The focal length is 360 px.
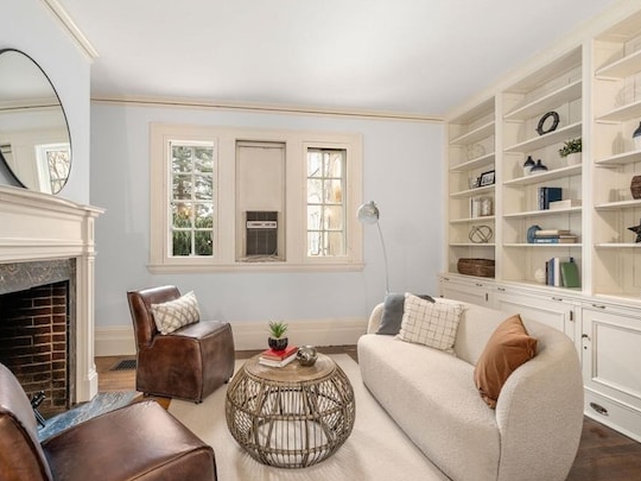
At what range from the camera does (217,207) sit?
389 centimetres

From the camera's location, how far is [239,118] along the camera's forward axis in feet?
13.0

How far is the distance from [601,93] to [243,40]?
2635 millimetres

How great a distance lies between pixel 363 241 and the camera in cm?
429

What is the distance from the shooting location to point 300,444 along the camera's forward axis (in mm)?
2025

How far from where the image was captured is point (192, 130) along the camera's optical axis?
3841mm

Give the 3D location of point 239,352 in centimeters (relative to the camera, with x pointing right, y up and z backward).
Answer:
(-87, -119, -381)

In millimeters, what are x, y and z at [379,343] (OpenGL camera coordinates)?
(439, -785, -2784)

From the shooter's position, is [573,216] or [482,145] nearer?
[573,216]

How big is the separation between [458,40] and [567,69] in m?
1.03

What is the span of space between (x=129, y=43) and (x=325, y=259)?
273 cm

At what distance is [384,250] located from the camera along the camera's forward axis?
4348mm

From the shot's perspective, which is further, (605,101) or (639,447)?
(605,101)

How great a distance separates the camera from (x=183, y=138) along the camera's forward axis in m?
3.83

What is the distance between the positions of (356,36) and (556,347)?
2434 mm

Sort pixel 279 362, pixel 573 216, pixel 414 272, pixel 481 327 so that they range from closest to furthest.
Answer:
1. pixel 279 362
2. pixel 481 327
3. pixel 573 216
4. pixel 414 272

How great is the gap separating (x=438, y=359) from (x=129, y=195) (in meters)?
3.30

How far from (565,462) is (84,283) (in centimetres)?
315

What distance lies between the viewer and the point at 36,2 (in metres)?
2.17

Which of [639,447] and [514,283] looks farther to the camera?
[514,283]

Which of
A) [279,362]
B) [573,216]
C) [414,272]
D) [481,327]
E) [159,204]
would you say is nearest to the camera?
[279,362]

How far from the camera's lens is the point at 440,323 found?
2720mm

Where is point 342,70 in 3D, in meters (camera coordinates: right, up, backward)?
(0.19, 1.53, -3.31)
